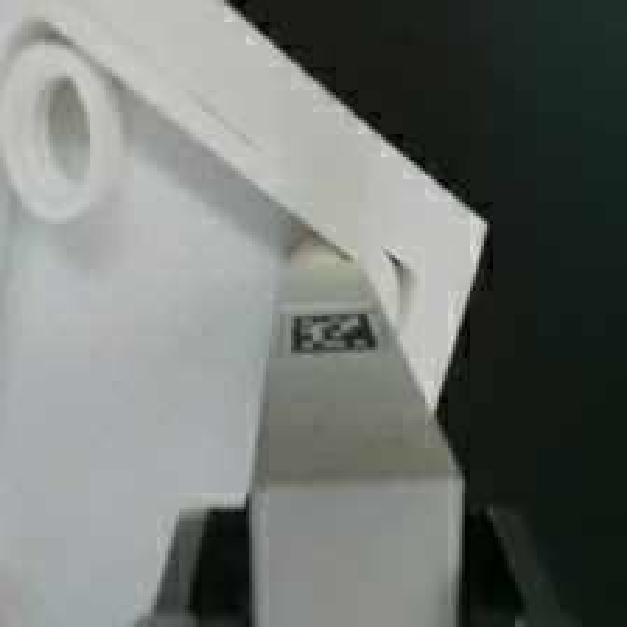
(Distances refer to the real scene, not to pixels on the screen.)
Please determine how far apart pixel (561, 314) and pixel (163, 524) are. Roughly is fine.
~19 cm
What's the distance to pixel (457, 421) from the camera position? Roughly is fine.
~21 cm
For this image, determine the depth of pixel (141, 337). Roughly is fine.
~19 cm
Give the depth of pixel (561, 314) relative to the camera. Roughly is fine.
~20 cm
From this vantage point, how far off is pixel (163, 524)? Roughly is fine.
~20 cm
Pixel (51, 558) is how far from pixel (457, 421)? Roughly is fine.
~19 cm
